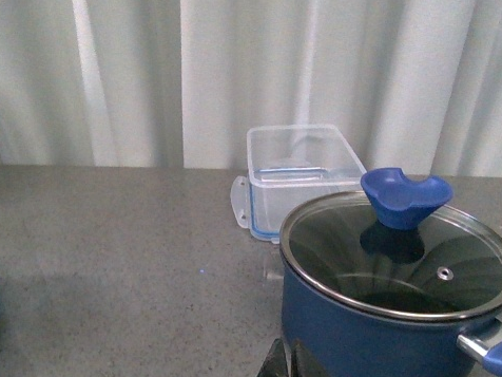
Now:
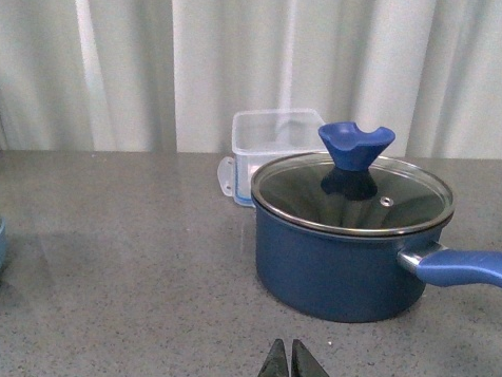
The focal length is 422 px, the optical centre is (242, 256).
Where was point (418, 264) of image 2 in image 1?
[485, 355]
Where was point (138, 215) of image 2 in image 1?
[145, 251]
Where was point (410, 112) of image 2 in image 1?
[438, 127]
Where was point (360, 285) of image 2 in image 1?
[410, 368]
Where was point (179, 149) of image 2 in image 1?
[186, 164]
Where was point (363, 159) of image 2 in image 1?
[413, 218]
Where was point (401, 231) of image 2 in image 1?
[463, 315]
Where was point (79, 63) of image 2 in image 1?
[78, 73]
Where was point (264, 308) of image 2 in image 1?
out of view
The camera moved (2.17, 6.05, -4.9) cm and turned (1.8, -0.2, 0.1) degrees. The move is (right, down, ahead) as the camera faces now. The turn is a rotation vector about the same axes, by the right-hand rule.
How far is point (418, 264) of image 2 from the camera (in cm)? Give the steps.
In image 1: (485, 355)
Lens distortion: small
Corrected for the turn = (485, 355) rotated by (-1.8, 0.2, -0.1) degrees = (489, 369)
Parallax in y = 369 − 264 = 105 px
Pixels from centre = 369 − 256 = 113 px
Depth = (focal length × move down − pixels from centre × move ahead) ÷ parallax = (422 × 6.05 − 113 × (-4.9)) ÷ 105 = (2553.1 − (-553.7)) ÷ 105 = 3106.8 ÷ 105 = 29.6 cm
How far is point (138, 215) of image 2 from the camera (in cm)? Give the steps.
In image 1: (145, 251)
Lens distortion: small
Corrected for the turn = (145, 251) rotated by (-1.8, 0.2, -0.1) degrees = (147, 264)
Parallax in y = 264 − 215 = 49 px
Pixels from centre = 264 − 256 = 8 px
Depth = (focal length × move down − pixels from centre × move ahead) ÷ parallax = (422 × 6.05 − 8 × (-4.9)) ÷ 49 = (2553.1 − (-39.2)) ÷ 49 = 2592.3 ÷ 49 = 52.9 cm
